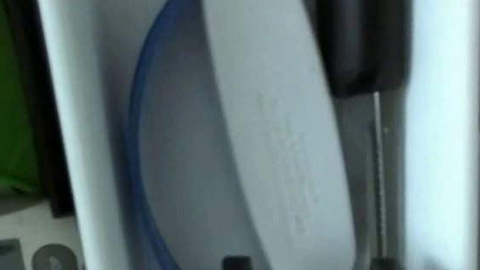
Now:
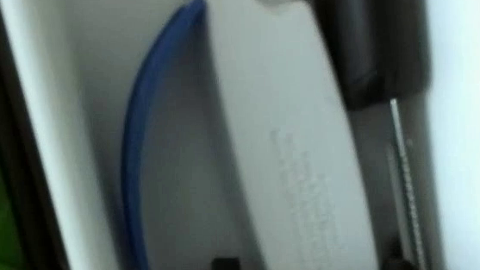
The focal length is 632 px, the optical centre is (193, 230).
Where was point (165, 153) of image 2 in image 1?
[170, 101]
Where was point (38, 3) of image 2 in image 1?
out of view
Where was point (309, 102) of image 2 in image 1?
[297, 69]
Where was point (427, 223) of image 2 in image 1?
[395, 188]
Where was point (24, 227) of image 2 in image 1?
[41, 152]
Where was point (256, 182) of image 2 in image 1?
[242, 135]
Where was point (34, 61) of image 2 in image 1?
[54, 13]
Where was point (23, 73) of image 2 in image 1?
[45, 23]
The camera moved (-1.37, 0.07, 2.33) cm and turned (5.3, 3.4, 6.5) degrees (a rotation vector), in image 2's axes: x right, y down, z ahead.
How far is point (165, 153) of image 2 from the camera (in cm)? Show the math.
In image 1: (170, 101)
Lens distortion: small
With the camera's turn undone = (170, 101) rotated by (-5.3, -3.4, -6.5) degrees = (122, 166)
Parallax in x = 122 - 165 = -43 px
Pixels from centre = 122 - 193 = -71 px
Depth = (focal length * move right - pixels from centre * move ahead) / parallax = (632 * (-1.37) - (-71) * 2.33) / (-43) = (-865.84 - (-165.43)) / (-43) = -700.41 / (-43) = 16.3 cm
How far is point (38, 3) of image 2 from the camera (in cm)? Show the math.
In image 1: out of view, so can't triangulate
Estimated depth ≈ 11.7 cm
